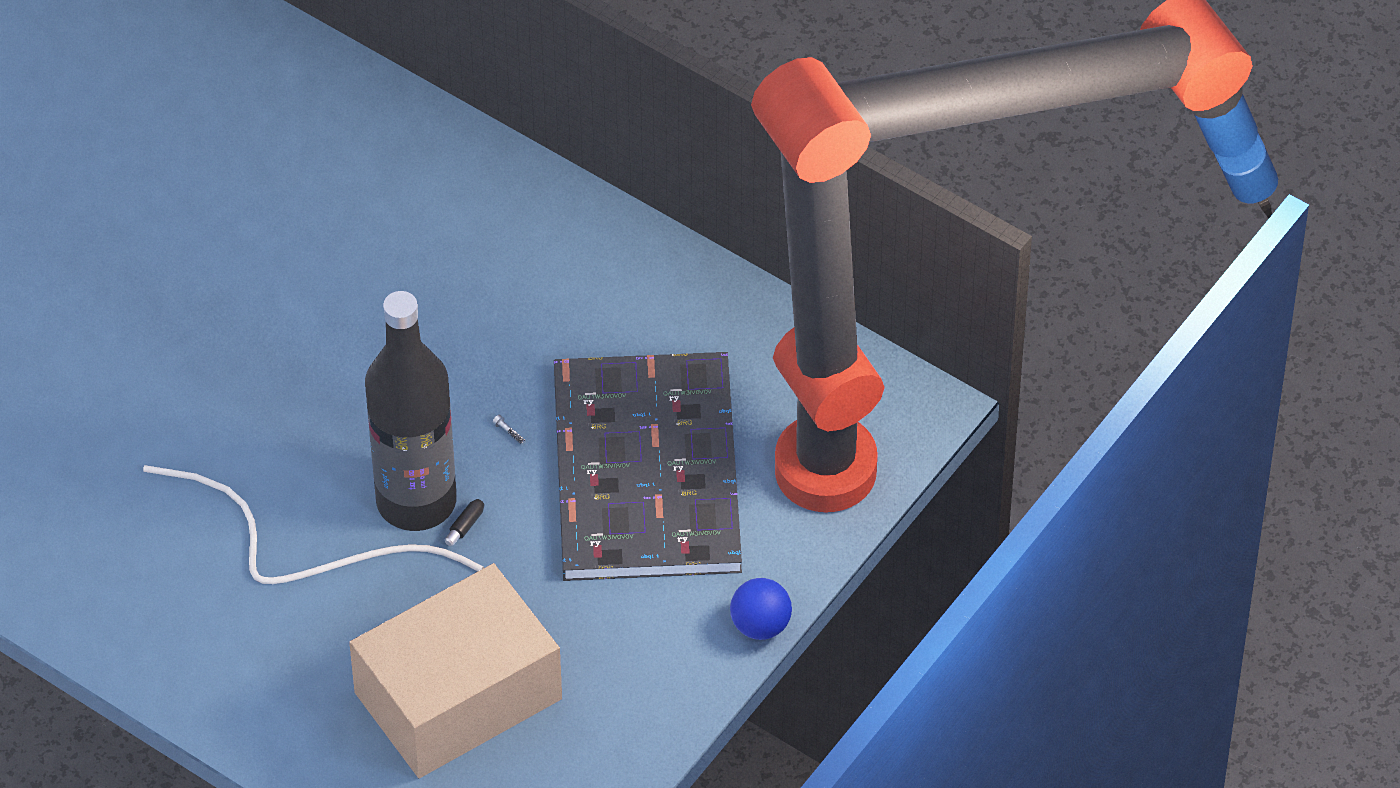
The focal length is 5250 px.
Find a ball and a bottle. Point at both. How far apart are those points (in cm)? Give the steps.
Ball: at (760, 608), depth ≈ 479.0 cm
Bottle: at (410, 424), depth ≈ 476.8 cm
Gap in the image plane ≈ 36.0 cm
Depth gap = 479.0 - 476.8 = 2.2 cm
Distance = √(gap in the image plane² + depth gap²) = √(36.0² + 2.2²) = 36.1 cm
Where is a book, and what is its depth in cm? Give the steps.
Position in the image: (646, 466)
Opposite edges: (558, 470), (734, 462)
Size in the image = √((734 - 558)² + (470 - 462)²) = 176 px
Real size ≈ 16.5 cm
Distance = focal length × real size / size in the image = 5250 × 16.5 / 176 = 492.2 cm
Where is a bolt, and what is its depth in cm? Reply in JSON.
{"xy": [508, 429], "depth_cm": 496.4}
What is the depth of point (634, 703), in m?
4.79
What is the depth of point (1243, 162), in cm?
485.9
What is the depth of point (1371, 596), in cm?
584.8
